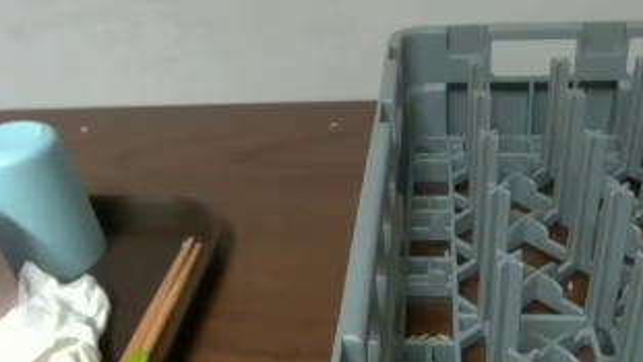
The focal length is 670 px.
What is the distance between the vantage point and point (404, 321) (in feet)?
1.095

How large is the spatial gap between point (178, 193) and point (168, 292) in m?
0.126

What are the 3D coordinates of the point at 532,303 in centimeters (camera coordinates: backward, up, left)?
(-34.4, -6.4, -11.1)

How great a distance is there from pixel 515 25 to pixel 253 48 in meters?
0.244

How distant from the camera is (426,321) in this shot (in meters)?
0.342

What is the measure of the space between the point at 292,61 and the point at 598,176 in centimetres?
33.0

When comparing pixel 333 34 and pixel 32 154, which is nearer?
pixel 32 154

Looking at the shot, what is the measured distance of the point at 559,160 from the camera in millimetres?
446

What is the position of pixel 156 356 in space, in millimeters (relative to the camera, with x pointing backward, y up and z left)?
(-338, -88, 82)

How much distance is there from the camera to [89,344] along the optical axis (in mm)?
328

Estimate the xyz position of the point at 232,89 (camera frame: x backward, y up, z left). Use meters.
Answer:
(-0.630, 0.084, 0.081)

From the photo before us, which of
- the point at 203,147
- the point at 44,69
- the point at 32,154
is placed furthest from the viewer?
the point at 44,69

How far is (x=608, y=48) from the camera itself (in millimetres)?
450

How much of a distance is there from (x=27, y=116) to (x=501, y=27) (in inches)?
17.44

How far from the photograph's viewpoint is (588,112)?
1.525 ft

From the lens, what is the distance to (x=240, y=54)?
61.1 centimetres

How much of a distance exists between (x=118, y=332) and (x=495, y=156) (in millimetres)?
221

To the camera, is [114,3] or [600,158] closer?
[600,158]

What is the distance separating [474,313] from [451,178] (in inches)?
5.01

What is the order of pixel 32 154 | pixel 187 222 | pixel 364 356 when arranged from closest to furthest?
1. pixel 364 356
2. pixel 32 154
3. pixel 187 222

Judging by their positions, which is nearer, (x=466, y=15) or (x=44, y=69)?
(x=466, y=15)

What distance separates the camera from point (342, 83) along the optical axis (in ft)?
2.011

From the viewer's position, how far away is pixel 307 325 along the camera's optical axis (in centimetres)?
35.9
